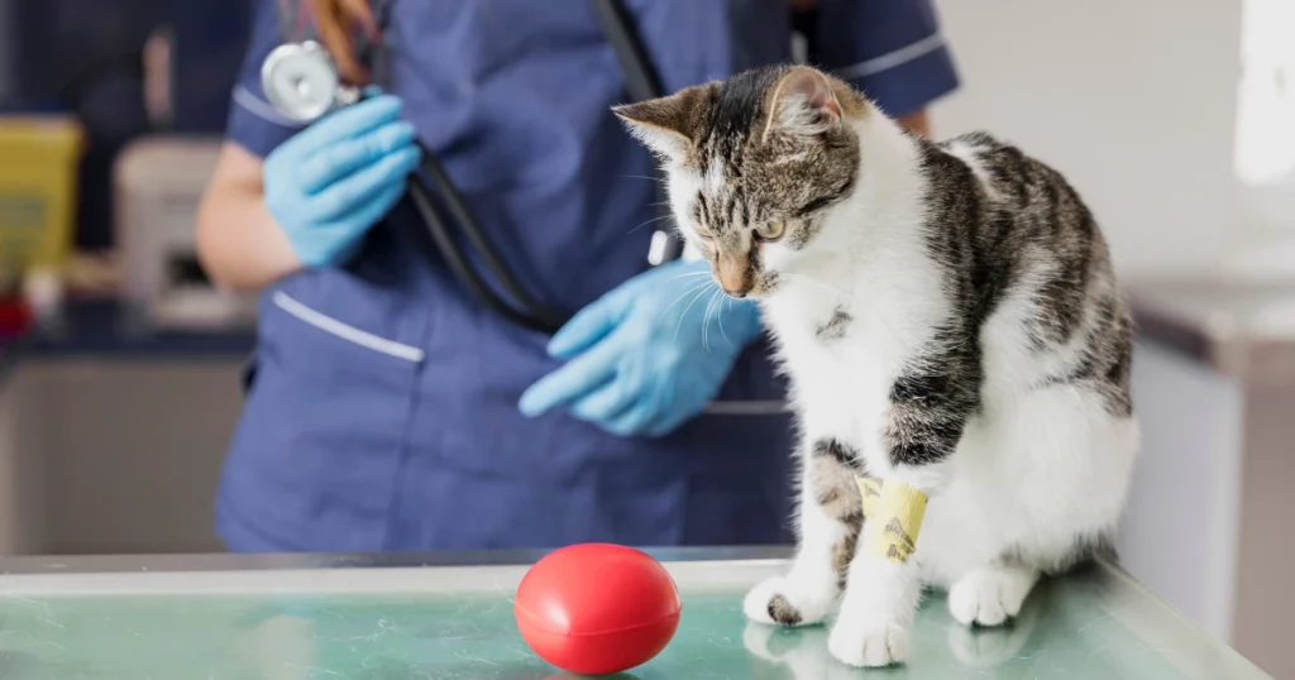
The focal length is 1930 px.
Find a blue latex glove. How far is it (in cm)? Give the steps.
Position in the image: (646, 353)
Opposite edges: (522, 412), (748, 301)
Apparent size = √((748 − 522)² + (412 − 301)²) = 252 px
Real size ≈ 16.6 cm
Distance = focal length × real size / apparent size = 1930 × 16.6 / 252 = 127.1 cm
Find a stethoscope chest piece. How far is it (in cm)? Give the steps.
Position in the image: (302, 81)
Opposite edges: (267, 56), (337, 105)
Apparent size = √((337 − 267)² + (105 − 56)²) = 85 px
Real size ≈ 5.4 cm
Distance = focal length × real size / apparent size = 1930 × 5.4 / 85 = 122.6 cm
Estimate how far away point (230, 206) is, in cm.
144.9
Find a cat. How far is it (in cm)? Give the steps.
Position in the image: (909, 341)
Opposite edges: (774, 66), (1028, 589)
Apparent size = √((1028 − 774)² + (589 − 66)²) = 581 px
Real size ≈ 29.3 cm
Distance = focal length × real size / apparent size = 1930 × 29.3 / 581 = 97.3 cm
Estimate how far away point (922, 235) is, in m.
0.955
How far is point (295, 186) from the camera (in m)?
1.347
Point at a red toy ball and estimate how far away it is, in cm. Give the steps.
Position in the image: (597, 608)
Opposite edges: (514, 609), (681, 608)
Apparent size = √((681 − 514)² + (609 − 608)²) = 167 px
Real size ≈ 8.0 cm
Distance = focal length × real size / apparent size = 1930 × 8.0 / 167 = 92.5 cm
